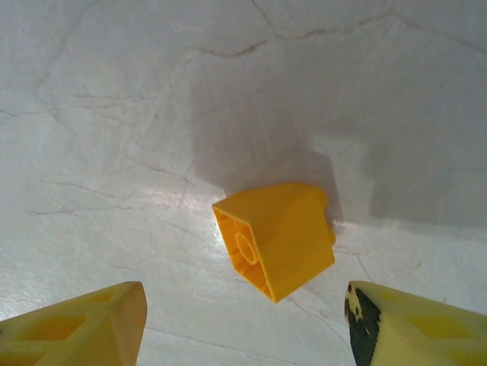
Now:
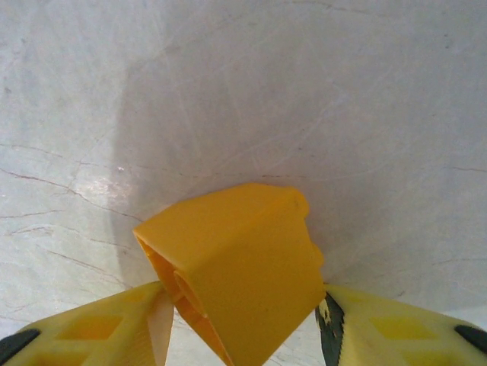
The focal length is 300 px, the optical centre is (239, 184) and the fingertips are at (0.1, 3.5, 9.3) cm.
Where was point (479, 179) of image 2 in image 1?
[474, 177]
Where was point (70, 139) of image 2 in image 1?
[189, 146]
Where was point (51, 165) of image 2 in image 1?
[175, 162]
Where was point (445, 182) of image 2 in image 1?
[446, 180]
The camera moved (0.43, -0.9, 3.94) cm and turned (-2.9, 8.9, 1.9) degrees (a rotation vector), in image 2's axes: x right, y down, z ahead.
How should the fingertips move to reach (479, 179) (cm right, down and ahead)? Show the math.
In image 1: (474, 177)
Lens distortion: small
Without the rotation = (474, 177) rotated by (2.9, -8.9, -1.9) degrees = (406, 157)
Disparity in x = 406 − 479 = -73 px
Pixels from centre = 406 − 239 = 167 px
Depth = (focal length × move right − pixels from centre × move ahead) / disparity = (300 × 0.43 − 167 × 3.94) / (-73) = (129 − 657.98) / (-73) = -528.98 / (-73) = 7.2 cm
Right of the camera = (x − centre x) × depth / focal length = (479 − 239) × 7.2 / 300 = 5.8 cm
Down from the camera = (y − centre y) × depth / focal length = (179 − 184) × 7.2 / 300 = -0.1 cm
From the fingertips = (right, down, depth) − fingertips = (5.8, -0.1, 7.2) − (0.1, 3.5, 9.3) = (5.7, -3.6, -2.1) cm
Is that point where the fingertips would close? no
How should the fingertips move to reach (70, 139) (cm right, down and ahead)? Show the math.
In image 1: (189, 146)
Lens distortion: small
Without the rotation = (189, 146) rotated by (2.9, -8.9, -1.9) degrees = (137, 131)
Disparity in x = 137 − 70 = 67 px
Pixels from centre = 137 − 239 = -102 px
Depth = (focal length × move right − pixels from centre × move ahead) / disparity = (300 × 0.43 − (-102) × 3.94) / 67 = (129 − (-401.88)) / 67 = 530.88 / 67 = 7.9 cm
Right of the camera = (x − centre x) × depth / focal length = (70 − 239) × 7.9 / 300 = -4.5 cm
Down from the camera = (y − centre y) × depth / focal length = (139 − 184) × 7.9 / 300 = -1.2 cm
From the fingertips = (right, down, depth) − fingertips = (-4.5, -1.2, 7.9) − (0.1, 3.5, 9.3) = (-4.6, -4.7, -1.4) cm
Is that point where the fingertips would close? no
